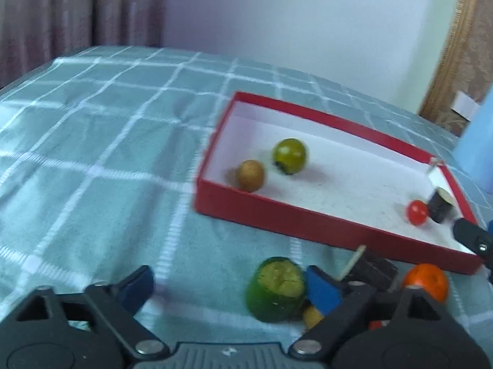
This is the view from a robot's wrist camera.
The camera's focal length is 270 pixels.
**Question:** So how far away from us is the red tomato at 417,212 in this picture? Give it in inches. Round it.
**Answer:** It's 9 in away.

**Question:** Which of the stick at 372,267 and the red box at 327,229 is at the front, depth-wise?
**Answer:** The stick is closer.

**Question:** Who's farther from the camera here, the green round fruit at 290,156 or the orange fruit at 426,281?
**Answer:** I think the green round fruit.

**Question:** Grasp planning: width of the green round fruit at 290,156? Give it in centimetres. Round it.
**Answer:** About 3 cm across.

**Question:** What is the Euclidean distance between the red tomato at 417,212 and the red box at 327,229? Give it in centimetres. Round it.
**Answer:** Around 14 cm, point to point.

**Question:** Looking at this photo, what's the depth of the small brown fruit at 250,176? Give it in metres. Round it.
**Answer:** Depth: 0.22 m.

